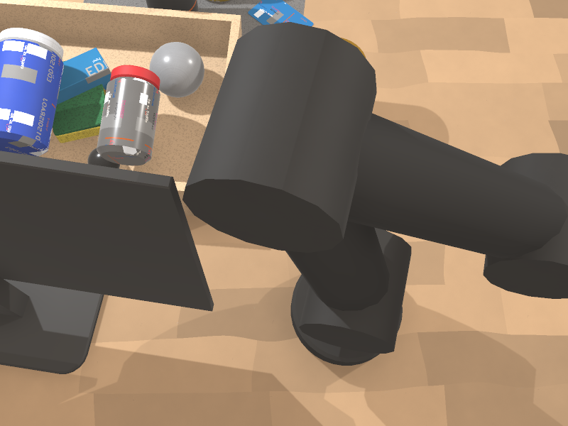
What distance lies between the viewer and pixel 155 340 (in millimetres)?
677

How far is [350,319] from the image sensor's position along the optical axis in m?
0.543

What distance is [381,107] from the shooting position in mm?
810

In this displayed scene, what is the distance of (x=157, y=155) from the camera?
76.5 centimetres

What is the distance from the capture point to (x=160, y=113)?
0.790 metres

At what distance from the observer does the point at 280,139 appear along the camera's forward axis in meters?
0.308

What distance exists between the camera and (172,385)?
0.658 metres

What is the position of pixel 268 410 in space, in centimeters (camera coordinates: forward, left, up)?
(65.2, 1.8, -22.2)

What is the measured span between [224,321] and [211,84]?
1.092 ft

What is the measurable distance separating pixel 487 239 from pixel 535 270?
0.288ft

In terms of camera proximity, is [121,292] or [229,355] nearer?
[121,292]

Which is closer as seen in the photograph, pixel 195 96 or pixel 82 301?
pixel 82 301

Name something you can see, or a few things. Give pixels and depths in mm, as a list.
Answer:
- ball [177,69]: 740 mm
- jar [28,89]: 666 mm

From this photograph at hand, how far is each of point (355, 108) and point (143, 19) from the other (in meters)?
0.528

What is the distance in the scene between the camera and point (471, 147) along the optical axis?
79.0cm

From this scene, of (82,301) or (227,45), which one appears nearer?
(82,301)

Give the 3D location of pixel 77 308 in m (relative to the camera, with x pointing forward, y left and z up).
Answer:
(0.678, 0.241, -0.111)

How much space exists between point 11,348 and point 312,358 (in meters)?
0.343
